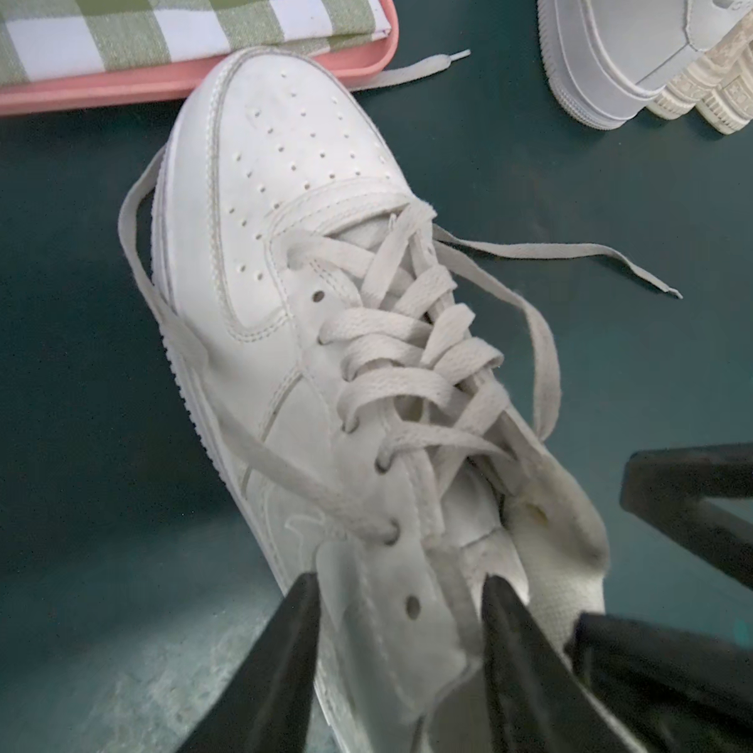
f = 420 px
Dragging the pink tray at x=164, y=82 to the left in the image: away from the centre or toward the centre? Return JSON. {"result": "away from the centre"}
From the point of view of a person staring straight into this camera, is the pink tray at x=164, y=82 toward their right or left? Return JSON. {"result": "right"}
